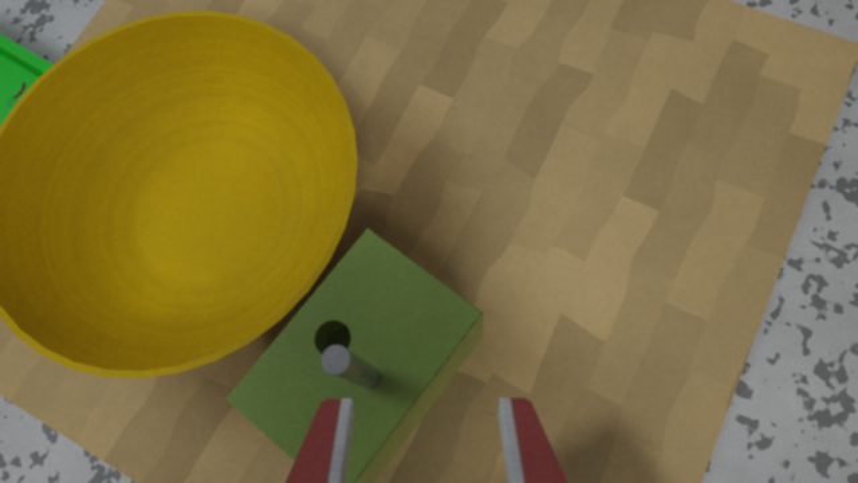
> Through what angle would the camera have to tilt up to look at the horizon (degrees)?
about 71 degrees
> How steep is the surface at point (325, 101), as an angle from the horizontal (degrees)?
about 63 degrees
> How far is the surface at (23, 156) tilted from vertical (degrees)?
about 29 degrees
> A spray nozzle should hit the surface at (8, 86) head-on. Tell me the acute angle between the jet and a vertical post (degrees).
about 0 degrees
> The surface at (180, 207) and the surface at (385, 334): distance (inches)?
about 6in
